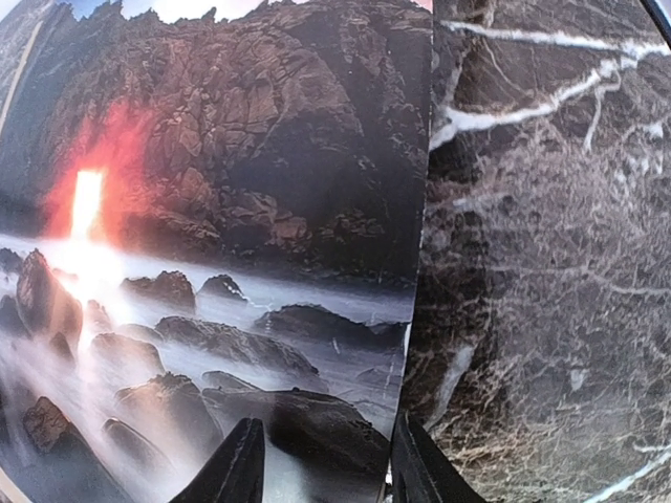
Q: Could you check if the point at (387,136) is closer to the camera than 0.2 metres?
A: yes
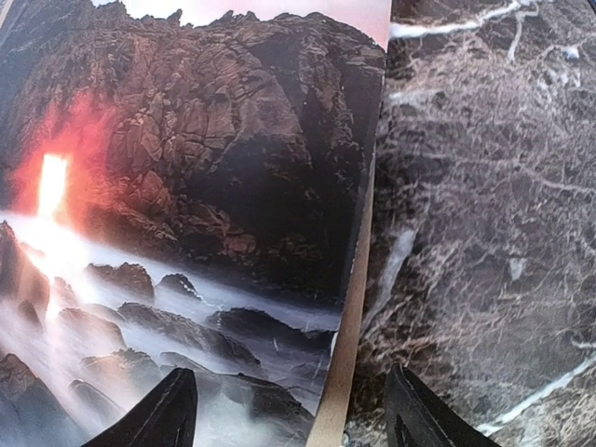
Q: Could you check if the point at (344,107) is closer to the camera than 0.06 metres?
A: no
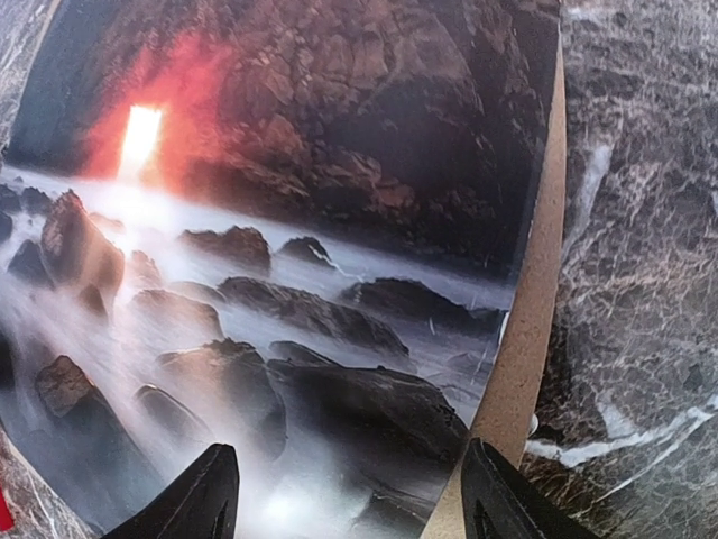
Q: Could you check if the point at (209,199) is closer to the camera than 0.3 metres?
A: yes
